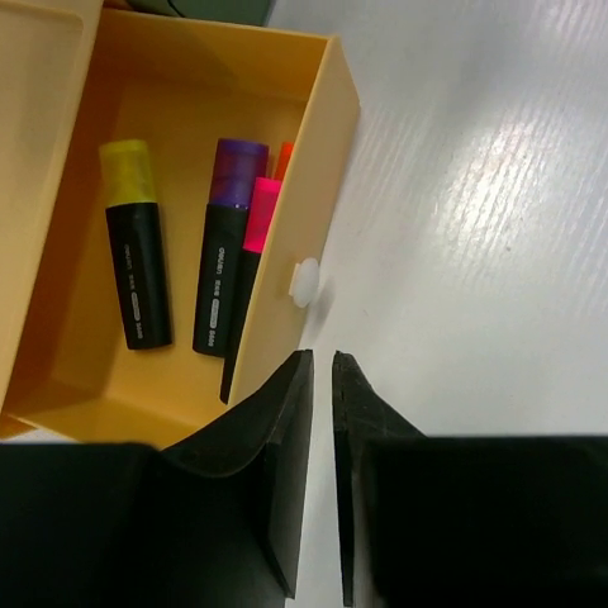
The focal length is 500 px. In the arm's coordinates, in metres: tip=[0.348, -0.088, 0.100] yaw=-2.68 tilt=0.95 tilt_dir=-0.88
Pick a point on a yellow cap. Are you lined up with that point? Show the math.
Yellow cap: pixel (128, 174)
Going straight down, the gripper lands at: (385, 352)
Error right in the image ≈ -0.128 m
Error up in the image ≈ 0.091 m
Image right, in the arm's axes = (cos(yaw), sin(yaw)) = (cos(-2.68), sin(-2.68)) = (-0.895, -0.445)
Image up, in the arm's axes = (-sin(yaw), cos(yaw)) = (0.445, -0.895)
Move = error right · image right + error up · image up = -0.128 · (-0.895, -0.445) + 0.091 · (0.445, -0.895) = (0.155, -0.024) m
Target = tip + move = (0.348, -0.088) + (0.155, -0.024) = (0.503, -0.112) m
Length of the move = √(0.155² + (-0.024)²) = 0.157 m
Lined up (within 0.02 m)? 0.157 ≥ 0.02, so no
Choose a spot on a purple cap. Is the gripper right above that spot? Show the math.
Purple cap: pixel (237, 174)
Going straight down, the gripper lands at: (385, 352)
Error right in the image ≈ -0.065 m
Error up in the image ≈ 0.085 m
Image right, in the arm's axes = (cos(yaw), sin(yaw)) = (cos(-2.68), sin(-2.68)) = (-0.895, -0.445)
Image up, in the arm's axes = (-sin(yaw), cos(yaw)) = (0.445, -0.895)
Move = error right · image right + error up · image up = -0.065 · (-0.895, -0.445) + 0.085 · (0.445, -0.895) = (0.096, -0.047) m
Target = tip + move = (0.348, -0.088) + (0.096, -0.047) = (0.444, -0.135) m
Length of the move = √(0.096² + (-0.047)²) = 0.107 m
Lined up (within 0.02 m)? 0.107 ≥ 0.02, so no
